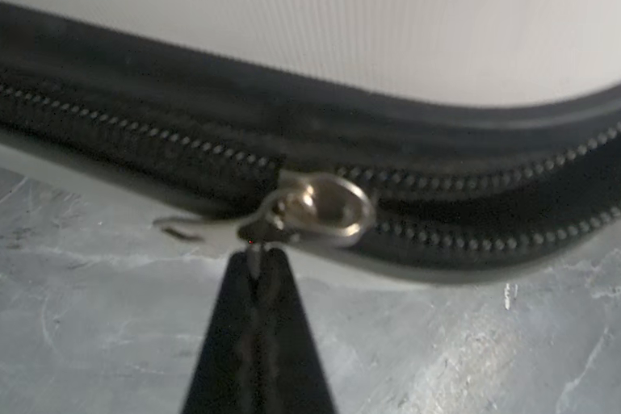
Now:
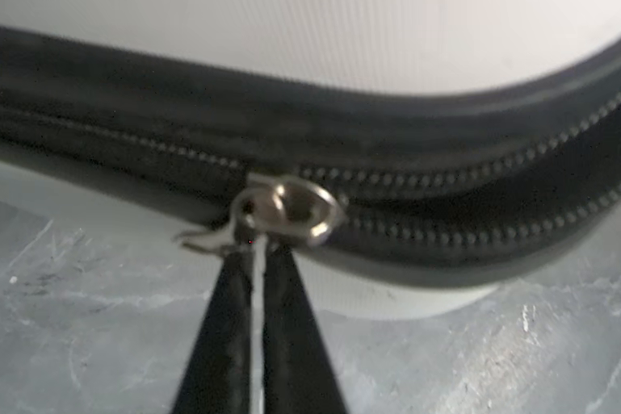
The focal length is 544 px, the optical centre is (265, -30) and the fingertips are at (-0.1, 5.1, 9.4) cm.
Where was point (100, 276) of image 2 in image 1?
[77, 233]
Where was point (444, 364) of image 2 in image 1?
[425, 337]
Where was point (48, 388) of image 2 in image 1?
[18, 344]
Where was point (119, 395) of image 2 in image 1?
[93, 354]
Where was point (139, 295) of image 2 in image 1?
[117, 254]
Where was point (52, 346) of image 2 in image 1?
[24, 301]
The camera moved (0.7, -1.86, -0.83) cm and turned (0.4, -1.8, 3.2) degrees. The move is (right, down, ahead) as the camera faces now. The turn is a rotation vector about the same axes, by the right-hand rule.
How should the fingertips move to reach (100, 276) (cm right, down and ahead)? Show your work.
Same point in image 1: (77, 233)
Lens distortion: small, but non-square pixels can throw off triangulation
Depth by eye ≈ 28.0 cm
Right of the camera ≈ -8.5 cm
Down from the camera ≈ 14.8 cm
Offset = (right, down, depth) − fingertips = (-8.5, 14.8, 28.0) − (-0.1, 5.1, 9.4) = (-8.4, 9.7, 18.6) cm
Would closing now pinch that exact spot? no
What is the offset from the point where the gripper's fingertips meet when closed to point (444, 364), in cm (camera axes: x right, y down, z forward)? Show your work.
Same point in image 1: (425, 337)
Lens distortion: small, but non-square pixels can throw off triangulation
Depth by eye ≈ 28.7 cm
Right of the camera ≈ 9.6 cm
Down from the camera ≈ 19.5 cm
Offset = (right, down, depth) − fingertips = (9.6, 19.5, 28.7) − (-0.1, 5.1, 9.4) = (9.7, 14.4, 19.3) cm
Would closing now pinch that exact spot? no
